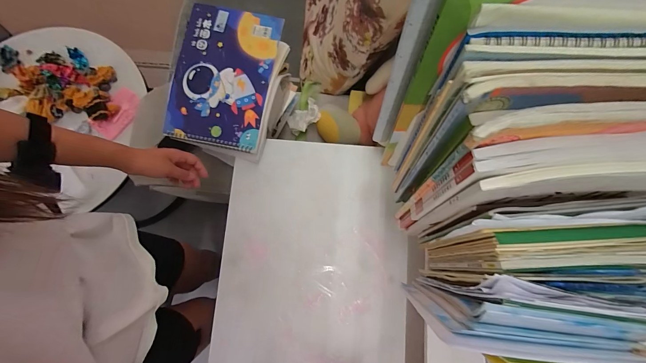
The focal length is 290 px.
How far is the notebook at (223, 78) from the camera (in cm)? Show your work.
Edges: (235, 9), (207, 145)
True span ≈ 27.4 cm
Span in the image = √((235 - 207)² + (145 - 9)²) = 139 px
Distance from the camera = focal length × true span / span in the image = 290 × 27.4 / 139 = 57.2 cm
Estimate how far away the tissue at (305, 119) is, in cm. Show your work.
Edges: (291, 131), (318, 107)
True span ≈ 9.3 cm
Span in the image = √((318 - 291)² + (131 - 107)²) = 36 px
Distance from the camera = focal length × true span / span in the image = 290 × 9.3 / 36 = 74.9 cm
